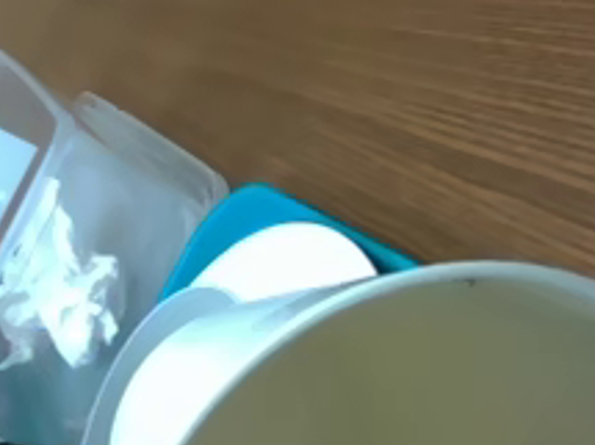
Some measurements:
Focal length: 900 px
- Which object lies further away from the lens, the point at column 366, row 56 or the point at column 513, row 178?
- The point at column 366, row 56 is more distant.
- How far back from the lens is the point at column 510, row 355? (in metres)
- Its depth is about 0.128 m.
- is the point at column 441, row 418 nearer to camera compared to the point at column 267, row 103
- yep
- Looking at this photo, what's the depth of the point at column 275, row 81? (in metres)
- Maybe 0.502 m.
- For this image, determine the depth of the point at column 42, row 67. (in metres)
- I'd say 0.933 m.
